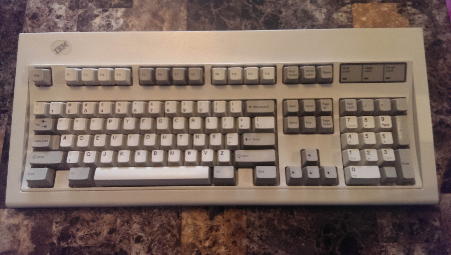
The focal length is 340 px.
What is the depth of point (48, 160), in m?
0.384
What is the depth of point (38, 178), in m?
0.378
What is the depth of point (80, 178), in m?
0.377
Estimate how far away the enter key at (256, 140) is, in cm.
39.1
